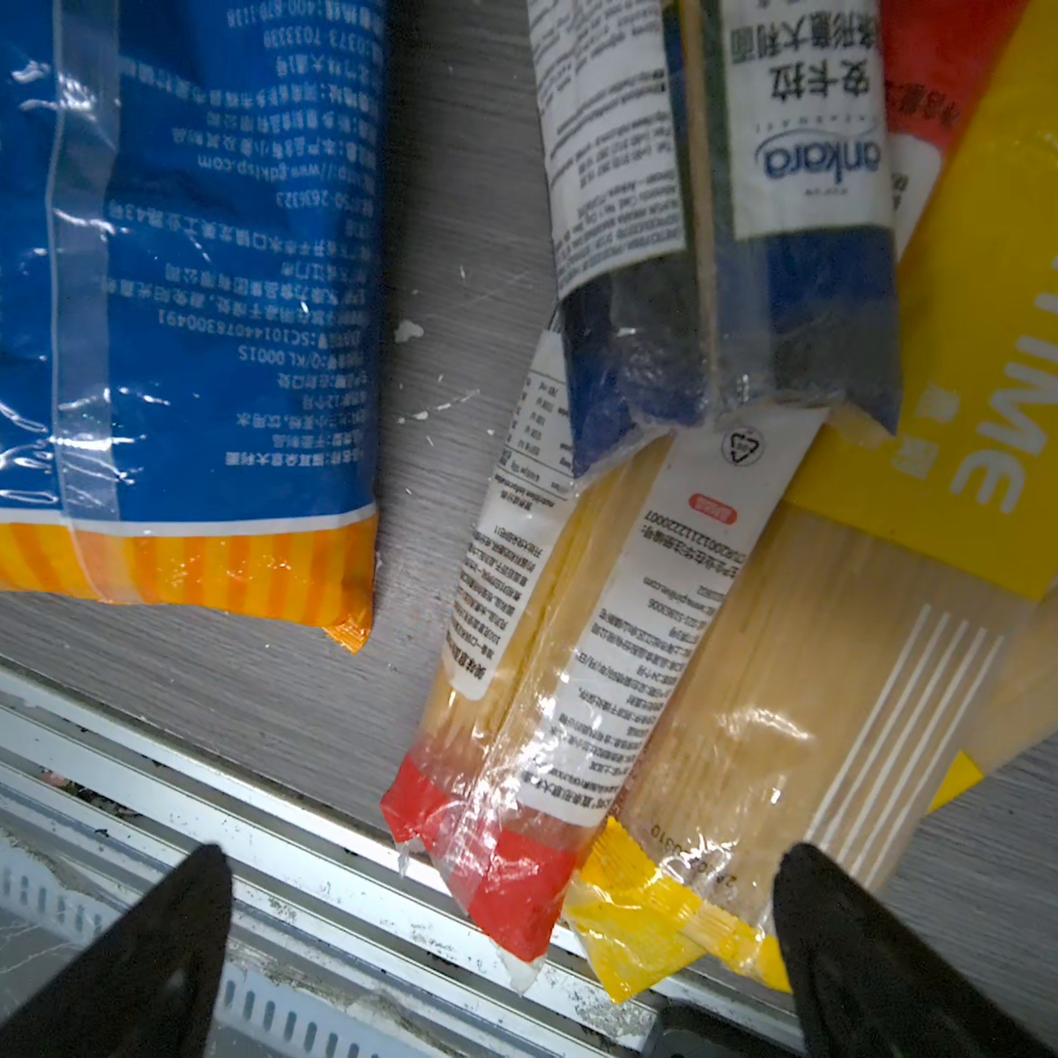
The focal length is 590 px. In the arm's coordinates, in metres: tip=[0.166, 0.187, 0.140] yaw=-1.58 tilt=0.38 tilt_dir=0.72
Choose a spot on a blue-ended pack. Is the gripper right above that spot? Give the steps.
Blue-ended pack: pixel (66, 398)
Spot straight below the gripper: (573, 673)
Offset right in the picture ≈ -0.130 m
Offset up in the picture ≈ 0.072 m
Picture right, in the arm's axes = (cos(yaw), sin(yaw)) = (cos(-1.58), sin(-1.58)) = (-0.009, -1.000)
Picture up, in the arm's axes = (-sin(yaw), cos(yaw)) = (1.000, -0.009)
Move = offset right × picture right + offset up × picture up = -0.130 × (-0.009, -1.000) + 0.072 × (1.000, -0.009) = (0.073, 0.129) m
Goal = tip + move = (0.166, 0.187) + (0.073, 0.129) = (0.239, 0.316) m
Length of the move = √(0.073² + 0.129²) = 0.148 m
Lined up (within 0.02 m)? 0.148 ≥ 0.02, so no
